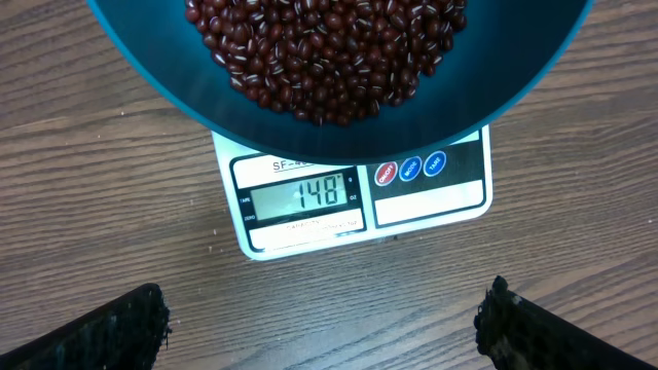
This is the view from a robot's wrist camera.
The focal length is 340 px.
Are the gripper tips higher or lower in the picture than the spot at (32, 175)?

Lower

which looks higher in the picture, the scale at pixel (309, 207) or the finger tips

The scale at pixel (309, 207)

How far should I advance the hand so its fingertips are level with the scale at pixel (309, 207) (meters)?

Around 0.095 m

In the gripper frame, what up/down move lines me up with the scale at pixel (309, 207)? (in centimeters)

Down: 2.3 cm

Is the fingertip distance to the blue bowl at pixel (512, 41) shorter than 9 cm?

Nope

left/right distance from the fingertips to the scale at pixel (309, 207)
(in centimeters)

Left: 1.1 cm

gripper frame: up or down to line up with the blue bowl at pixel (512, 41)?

Up

